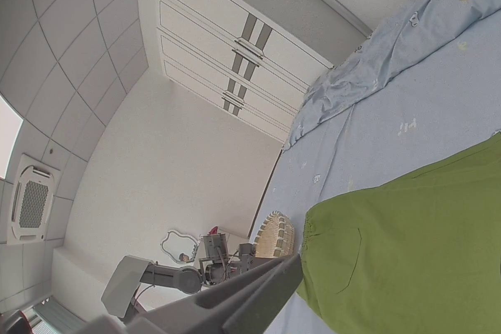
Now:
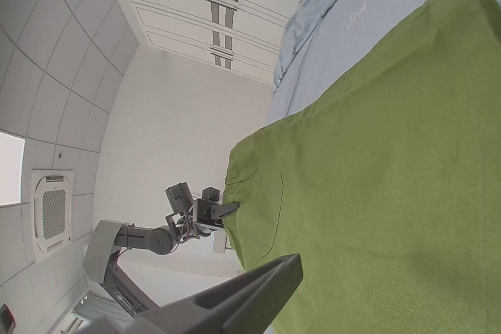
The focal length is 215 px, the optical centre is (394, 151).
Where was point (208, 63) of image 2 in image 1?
[215, 105]
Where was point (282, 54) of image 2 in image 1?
[305, 119]
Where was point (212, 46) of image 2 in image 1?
[225, 91]
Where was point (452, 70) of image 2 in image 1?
[487, 195]
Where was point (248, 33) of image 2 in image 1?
[264, 88]
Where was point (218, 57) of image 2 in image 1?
[228, 102]
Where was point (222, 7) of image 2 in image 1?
[245, 60]
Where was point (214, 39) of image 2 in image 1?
[229, 85]
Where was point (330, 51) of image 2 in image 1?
[380, 145]
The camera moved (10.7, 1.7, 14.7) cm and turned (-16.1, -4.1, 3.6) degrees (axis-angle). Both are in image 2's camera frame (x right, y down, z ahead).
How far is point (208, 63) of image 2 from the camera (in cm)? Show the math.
Match in image 1: (215, 105)
Lens distortion: too large to triangulate
Depth by eye ≈ 180.7 cm
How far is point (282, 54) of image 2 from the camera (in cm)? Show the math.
Match in image 1: (305, 119)
Lens distortion: too large to triangulate
Depth by eye ≈ 86.2 cm
